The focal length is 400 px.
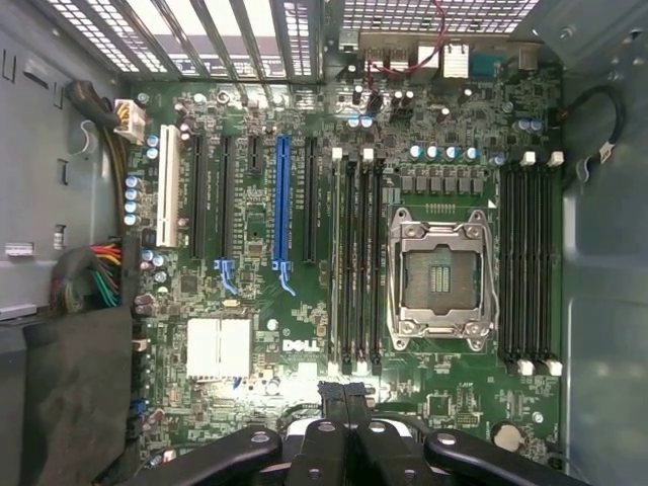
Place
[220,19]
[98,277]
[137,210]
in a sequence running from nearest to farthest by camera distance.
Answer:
[220,19], [98,277], [137,210]

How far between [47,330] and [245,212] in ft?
0.484

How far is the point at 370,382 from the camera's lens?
294mm

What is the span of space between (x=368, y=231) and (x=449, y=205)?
6.4cm

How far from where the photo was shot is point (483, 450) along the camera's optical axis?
89 mm

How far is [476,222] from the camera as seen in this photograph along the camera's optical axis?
296 millimetres

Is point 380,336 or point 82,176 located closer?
point 82,176

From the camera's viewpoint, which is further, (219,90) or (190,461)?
(219,90)

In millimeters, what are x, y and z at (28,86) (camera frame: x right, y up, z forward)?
(-156, 85, 208)

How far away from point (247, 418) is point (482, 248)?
21.4cm

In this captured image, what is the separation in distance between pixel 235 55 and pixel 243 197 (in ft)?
0.318

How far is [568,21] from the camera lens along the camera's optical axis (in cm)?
22.7

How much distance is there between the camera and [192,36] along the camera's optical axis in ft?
0.791

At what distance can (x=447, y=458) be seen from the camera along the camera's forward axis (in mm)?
88

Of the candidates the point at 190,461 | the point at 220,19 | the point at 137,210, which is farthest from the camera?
the point at 137,210

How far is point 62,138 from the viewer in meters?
0.236

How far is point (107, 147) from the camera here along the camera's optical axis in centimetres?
28.4

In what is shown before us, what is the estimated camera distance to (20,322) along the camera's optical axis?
185 mm

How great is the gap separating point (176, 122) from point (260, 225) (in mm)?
101

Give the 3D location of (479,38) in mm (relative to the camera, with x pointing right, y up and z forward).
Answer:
(107, 142, 269)

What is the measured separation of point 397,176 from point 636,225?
0.493ft

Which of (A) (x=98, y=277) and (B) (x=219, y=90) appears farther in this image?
(B) (x=219, y=90)

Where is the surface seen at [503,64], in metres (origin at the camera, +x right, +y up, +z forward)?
(0.135, 0.137, 0.295)
